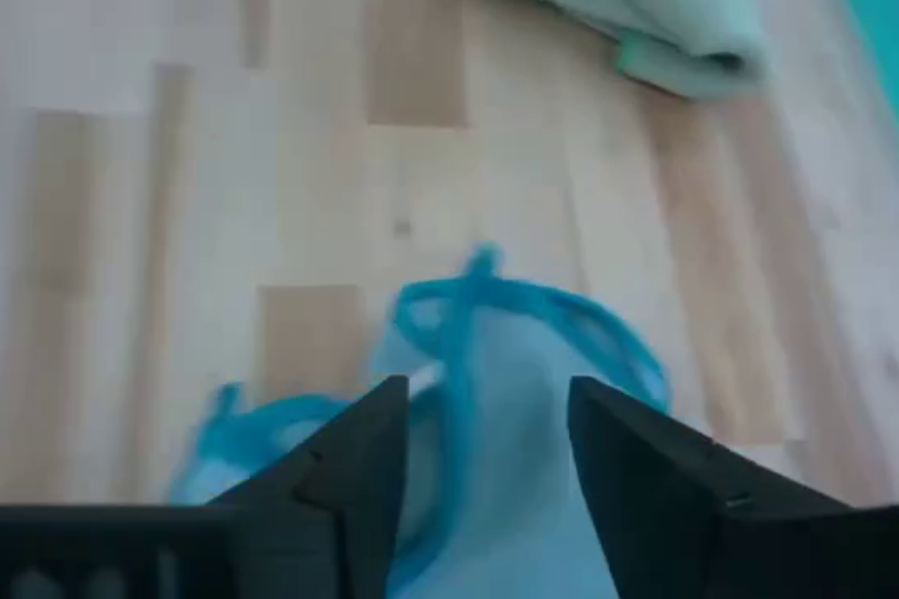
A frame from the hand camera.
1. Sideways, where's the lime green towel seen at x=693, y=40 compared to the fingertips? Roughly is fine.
4 inches to the right
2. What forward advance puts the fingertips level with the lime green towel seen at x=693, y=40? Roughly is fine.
roughly 7 inches
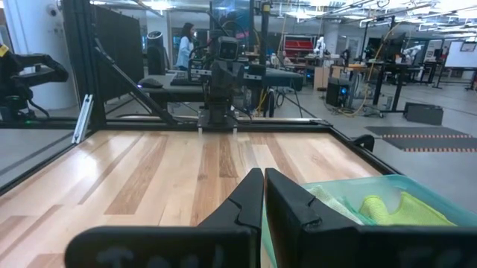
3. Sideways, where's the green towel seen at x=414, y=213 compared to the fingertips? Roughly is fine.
9 inches to the right
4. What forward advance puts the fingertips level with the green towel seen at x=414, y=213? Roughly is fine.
roughly 7 inches
